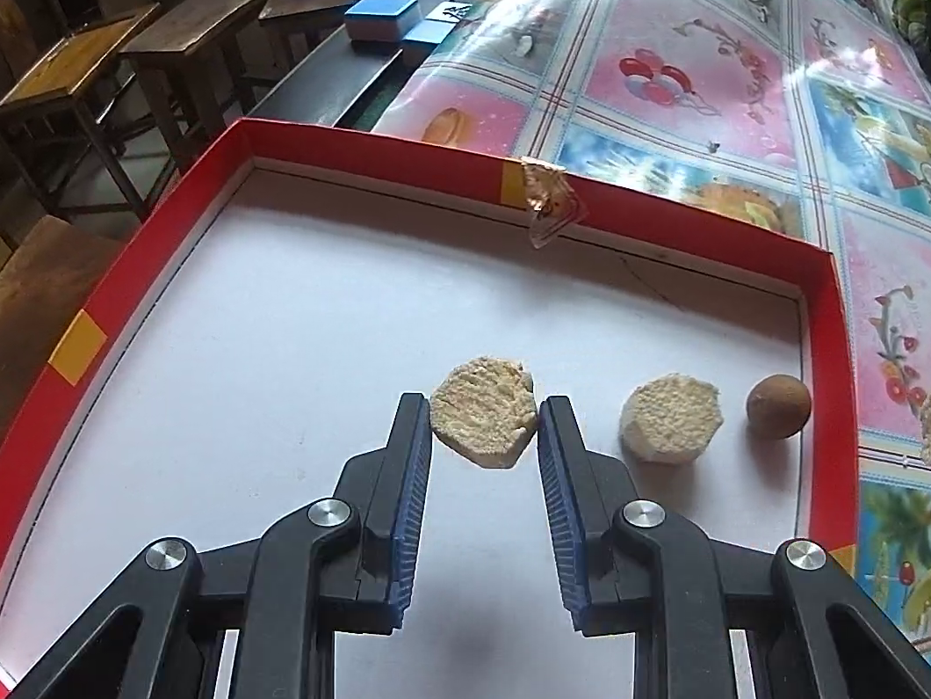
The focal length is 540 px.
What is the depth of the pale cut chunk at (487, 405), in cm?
12.4
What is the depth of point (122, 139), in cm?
144.7
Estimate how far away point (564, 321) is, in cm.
19.2
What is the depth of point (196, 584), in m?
0.062
